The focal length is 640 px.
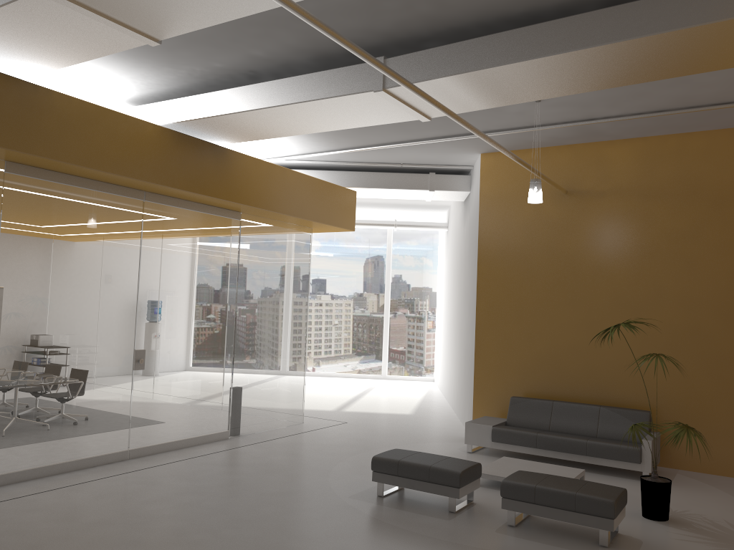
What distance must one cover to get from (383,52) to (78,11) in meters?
2.83

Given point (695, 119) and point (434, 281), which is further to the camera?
point (434, 281)

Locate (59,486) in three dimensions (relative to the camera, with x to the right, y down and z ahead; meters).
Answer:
(-3.13, 2.16, 6.47)

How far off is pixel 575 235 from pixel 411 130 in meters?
2.85

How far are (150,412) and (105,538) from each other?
2953mm

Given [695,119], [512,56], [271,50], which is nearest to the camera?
[512,56]

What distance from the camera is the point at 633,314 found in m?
8.79

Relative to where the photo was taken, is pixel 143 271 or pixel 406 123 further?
pixel 406 123

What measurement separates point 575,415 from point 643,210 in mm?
2975

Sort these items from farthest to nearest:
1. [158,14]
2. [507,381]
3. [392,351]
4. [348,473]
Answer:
[392,351] > [507,381] > [348,473] > [158,14]

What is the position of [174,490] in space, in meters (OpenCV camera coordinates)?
(-1.96, 2.20, 6.48)

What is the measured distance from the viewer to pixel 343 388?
15.6m

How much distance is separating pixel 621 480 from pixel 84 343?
650 centimetres

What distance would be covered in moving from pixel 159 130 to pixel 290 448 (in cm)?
446

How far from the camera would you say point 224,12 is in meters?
4.78

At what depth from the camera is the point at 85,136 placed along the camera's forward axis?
6.64 meters

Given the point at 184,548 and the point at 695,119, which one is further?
the point at 695,119

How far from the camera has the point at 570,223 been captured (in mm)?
9330

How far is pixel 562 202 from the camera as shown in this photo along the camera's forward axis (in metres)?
9.41

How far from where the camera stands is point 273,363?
995 cm

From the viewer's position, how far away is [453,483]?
6104mm

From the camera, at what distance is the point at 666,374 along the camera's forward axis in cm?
852

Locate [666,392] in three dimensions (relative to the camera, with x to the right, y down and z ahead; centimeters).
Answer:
(400, 158, 850)
